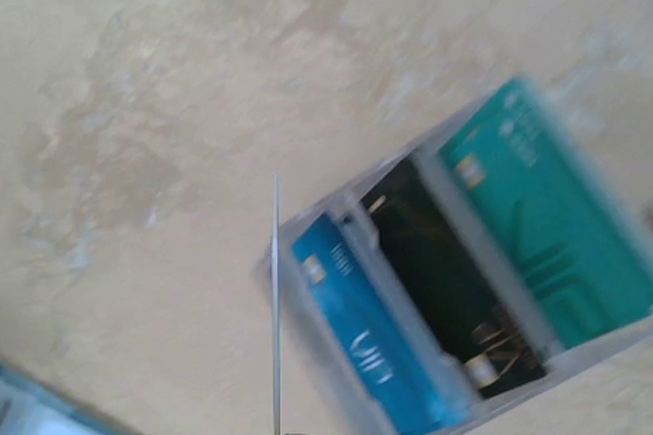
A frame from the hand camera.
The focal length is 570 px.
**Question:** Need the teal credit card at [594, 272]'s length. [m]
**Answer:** About 0.09 m.

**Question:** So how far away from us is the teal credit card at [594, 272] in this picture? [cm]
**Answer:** About 20 cm.

